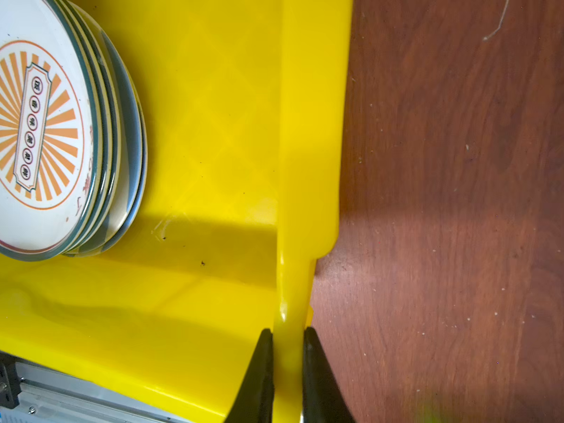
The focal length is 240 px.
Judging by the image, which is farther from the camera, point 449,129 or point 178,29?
point 178,29

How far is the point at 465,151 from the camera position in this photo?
5.88 inches

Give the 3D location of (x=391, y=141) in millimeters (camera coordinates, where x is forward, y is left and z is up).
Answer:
(160, -75, 45)

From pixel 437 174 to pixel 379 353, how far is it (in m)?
0.14

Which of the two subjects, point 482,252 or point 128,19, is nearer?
point 482,252

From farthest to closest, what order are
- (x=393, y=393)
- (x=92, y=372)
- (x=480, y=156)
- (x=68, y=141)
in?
(x=393, y=393), (x=68, y=141), (x=480, y=156), (x=92, y=372)

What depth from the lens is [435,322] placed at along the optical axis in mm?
173

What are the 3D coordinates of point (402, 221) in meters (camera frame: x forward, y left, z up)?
(0.168, -0.086, -0.007)

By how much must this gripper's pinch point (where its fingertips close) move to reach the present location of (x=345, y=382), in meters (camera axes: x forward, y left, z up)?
(0.107, -0.053, -0.087)

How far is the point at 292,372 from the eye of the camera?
0.277ft

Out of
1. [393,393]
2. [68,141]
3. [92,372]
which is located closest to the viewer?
[92,372]

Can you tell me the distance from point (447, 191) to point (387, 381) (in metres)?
0.15

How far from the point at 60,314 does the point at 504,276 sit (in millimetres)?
288

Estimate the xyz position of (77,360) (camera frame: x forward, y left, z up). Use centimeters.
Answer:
(12.4, 10.3, -7.0)

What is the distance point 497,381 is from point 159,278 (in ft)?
0.86

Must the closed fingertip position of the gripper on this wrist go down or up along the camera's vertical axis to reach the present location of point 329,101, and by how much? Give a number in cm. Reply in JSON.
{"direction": "up", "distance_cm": 7.8}

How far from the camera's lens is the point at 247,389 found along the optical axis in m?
0.07

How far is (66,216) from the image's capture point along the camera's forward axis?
180 millimetres

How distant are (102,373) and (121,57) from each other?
8.10 inches

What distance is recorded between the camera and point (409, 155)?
0.16 m

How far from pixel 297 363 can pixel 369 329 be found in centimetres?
12.8

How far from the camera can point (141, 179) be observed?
19.1 centimetres

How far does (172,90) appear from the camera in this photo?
0.602 ft

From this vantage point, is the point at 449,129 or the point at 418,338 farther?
the point at 418,338

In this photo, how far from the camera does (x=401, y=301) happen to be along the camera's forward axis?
0.18 meters

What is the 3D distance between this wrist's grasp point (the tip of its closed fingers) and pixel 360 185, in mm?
115

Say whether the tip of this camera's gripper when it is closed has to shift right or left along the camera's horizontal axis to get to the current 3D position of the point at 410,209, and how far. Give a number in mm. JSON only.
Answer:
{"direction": "right", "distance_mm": 89}
